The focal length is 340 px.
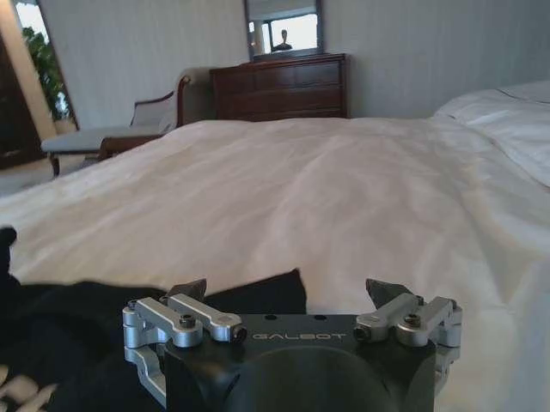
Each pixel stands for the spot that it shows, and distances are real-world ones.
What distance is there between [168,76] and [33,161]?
2.28 m

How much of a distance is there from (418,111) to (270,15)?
1593 mm

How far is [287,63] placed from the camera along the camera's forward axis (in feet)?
8.89

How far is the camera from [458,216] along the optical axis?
433 mm

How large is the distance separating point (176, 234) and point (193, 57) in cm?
338.4

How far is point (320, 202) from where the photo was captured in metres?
0.51

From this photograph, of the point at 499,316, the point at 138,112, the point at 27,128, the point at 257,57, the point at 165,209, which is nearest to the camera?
the point at 499,316

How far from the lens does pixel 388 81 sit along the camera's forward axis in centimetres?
299.0

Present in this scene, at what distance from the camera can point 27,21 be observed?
13.430 feet

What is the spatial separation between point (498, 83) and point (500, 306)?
318.5 centimetres

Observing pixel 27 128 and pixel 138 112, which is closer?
pixel 138 112

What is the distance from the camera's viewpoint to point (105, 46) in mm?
3615

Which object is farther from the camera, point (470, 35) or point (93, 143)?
point (93, 143)

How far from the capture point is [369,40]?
291.2cm

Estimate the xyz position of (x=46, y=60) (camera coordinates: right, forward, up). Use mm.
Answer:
(-2978, 4425, 1966)

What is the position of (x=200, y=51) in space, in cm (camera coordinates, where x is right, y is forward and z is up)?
(-70.7, 335.4, 156.9)

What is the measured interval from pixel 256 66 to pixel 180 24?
1136mm

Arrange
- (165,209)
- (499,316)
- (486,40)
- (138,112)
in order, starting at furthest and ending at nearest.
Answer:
(138,112), (486,40), (165,209), (499,316)

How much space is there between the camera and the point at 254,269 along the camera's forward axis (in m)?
0.38

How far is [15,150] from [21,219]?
179.64 inches

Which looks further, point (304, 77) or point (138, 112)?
point (138, 112)

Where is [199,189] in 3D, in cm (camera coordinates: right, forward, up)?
(-13.4, 63.2, 3.6)

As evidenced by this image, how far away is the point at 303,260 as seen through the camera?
0.39 meters
